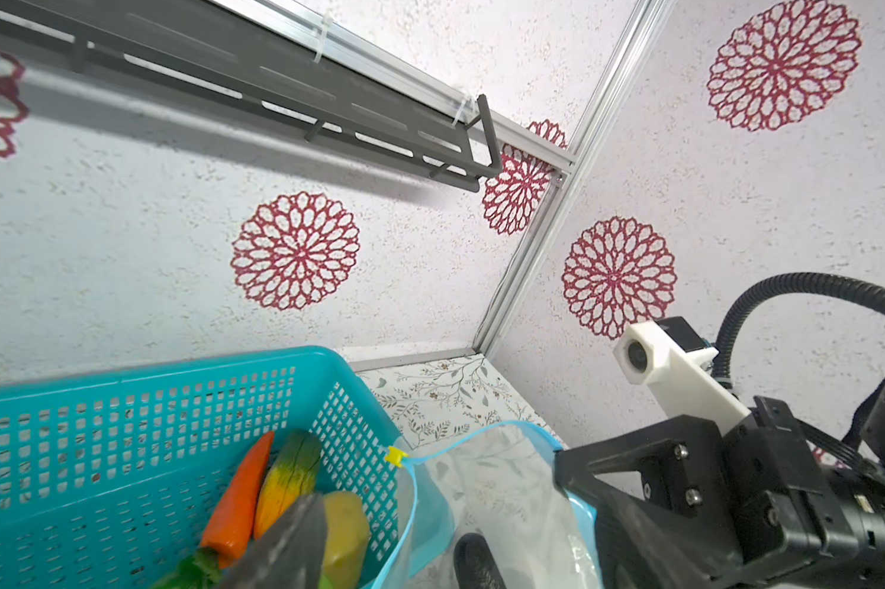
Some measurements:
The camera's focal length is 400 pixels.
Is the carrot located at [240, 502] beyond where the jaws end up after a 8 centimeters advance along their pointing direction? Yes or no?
Yes
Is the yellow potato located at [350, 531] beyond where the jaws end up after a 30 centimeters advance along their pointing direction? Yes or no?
No
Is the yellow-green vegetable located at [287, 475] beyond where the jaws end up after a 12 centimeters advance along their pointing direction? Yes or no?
Yes
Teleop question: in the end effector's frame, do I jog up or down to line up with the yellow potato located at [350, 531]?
You'd move down.
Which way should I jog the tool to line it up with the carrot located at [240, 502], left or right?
Going by the photo, left.
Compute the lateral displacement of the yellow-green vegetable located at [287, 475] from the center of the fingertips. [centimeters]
Roughly 16.7 centimeters left.
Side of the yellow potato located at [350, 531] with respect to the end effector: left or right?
That's left.
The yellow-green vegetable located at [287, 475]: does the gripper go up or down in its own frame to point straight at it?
It's down.
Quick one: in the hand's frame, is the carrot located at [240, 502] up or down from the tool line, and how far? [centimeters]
It's 24.2 centimeters down in the gripper's frame.
